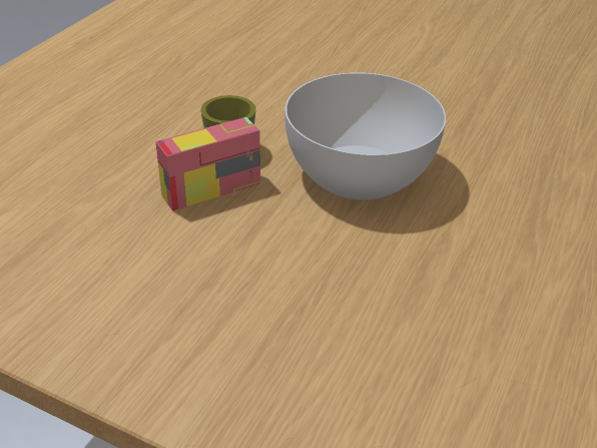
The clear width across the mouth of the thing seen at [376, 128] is 154 mm.
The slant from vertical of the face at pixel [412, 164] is 8 degrees.
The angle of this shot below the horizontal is 39 degrees.
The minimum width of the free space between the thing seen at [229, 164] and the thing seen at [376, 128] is 27 mm.
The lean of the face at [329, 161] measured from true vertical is 5 degrees.
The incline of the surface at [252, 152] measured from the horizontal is 90 degrees.
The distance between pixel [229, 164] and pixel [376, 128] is 181 mm.
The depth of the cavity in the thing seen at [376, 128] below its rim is 72 mm.
